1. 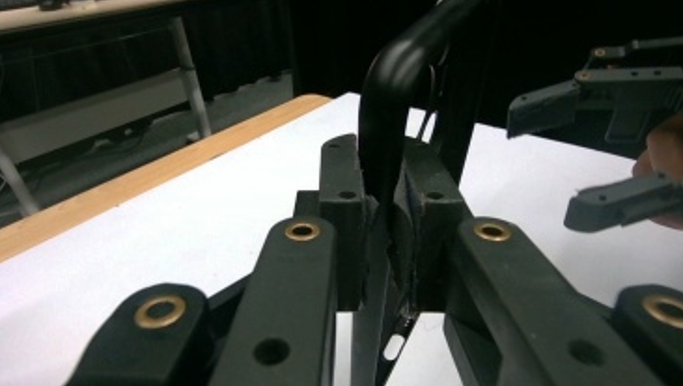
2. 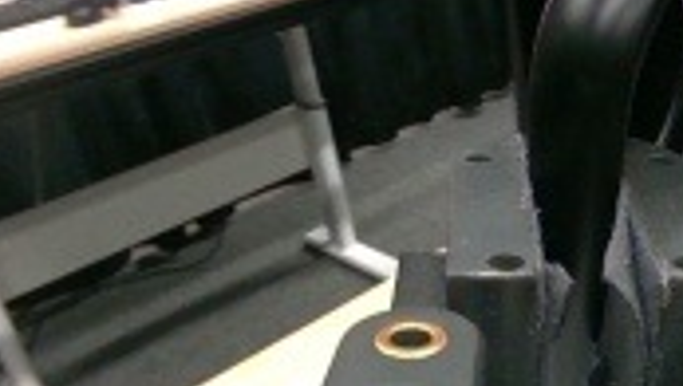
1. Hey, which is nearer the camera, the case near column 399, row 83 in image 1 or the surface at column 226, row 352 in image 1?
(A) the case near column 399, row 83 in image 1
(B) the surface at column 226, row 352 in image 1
(B) the surface at column 226, row 352 in image 1
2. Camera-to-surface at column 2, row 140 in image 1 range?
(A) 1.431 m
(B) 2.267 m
(A) 1.431 m
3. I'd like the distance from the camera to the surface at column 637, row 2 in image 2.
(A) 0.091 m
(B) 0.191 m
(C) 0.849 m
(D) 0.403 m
(A) 0.091 m
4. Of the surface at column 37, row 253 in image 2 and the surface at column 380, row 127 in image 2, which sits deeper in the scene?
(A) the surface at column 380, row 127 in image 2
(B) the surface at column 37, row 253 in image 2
(A) the surface at column 380, row 127 in image 2
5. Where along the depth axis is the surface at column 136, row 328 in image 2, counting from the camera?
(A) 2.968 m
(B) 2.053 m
(B) 2.053 m
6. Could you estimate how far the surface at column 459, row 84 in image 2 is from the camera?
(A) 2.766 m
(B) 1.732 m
(A) 2.766 m
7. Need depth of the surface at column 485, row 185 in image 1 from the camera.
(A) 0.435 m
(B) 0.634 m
(A) 0.435 m
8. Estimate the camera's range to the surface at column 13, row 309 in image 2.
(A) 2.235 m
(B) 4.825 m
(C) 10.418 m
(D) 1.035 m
(A) 2.235 m
